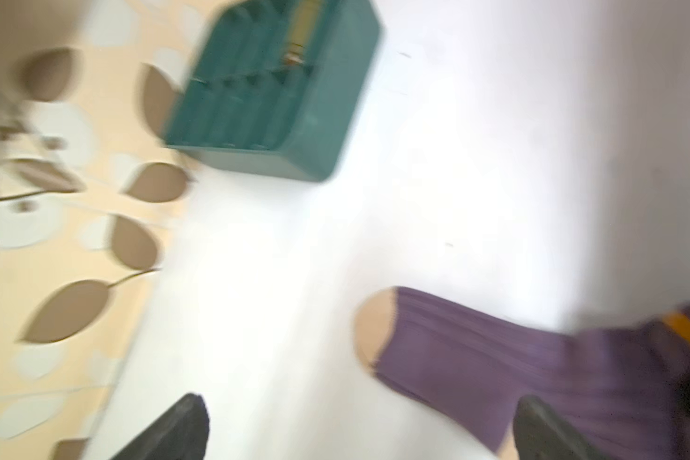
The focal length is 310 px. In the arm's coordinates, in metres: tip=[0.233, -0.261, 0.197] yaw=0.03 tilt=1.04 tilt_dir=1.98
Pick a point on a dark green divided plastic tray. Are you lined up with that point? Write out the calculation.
Dark green divided plastic tray: at (261, 116)
Spot straight below the gripper: (485, 407)
Error right in the picture ~ -0.204 m
Error up in the picture ~ 0.306 m
Picture right, in the arm's axes = (cos(yaw), sin(yaw)) = (cos(0.03), sin(0.03)) = (1.000, 0.030)
Picture up, in the arm's axes = (-sin(yaw), cos(yaw)) = (-0.030, 1.000)
Move = error right * picture right + error up * picture up = -0.204 * (1.000, 0.030) + 0.306 * (-0.030, 1.000) = (-0.213, 0.300) m
New position = tip + move = (0.233, -0.261) + (-0.213, 0.300) = (0.020, 0.039) m
Distance to move = sqrt((-0.213)**2 + 0.300**2) = 0.368 m
Lined up (within 0.02 m)? 0.368 >= 0.02, so no
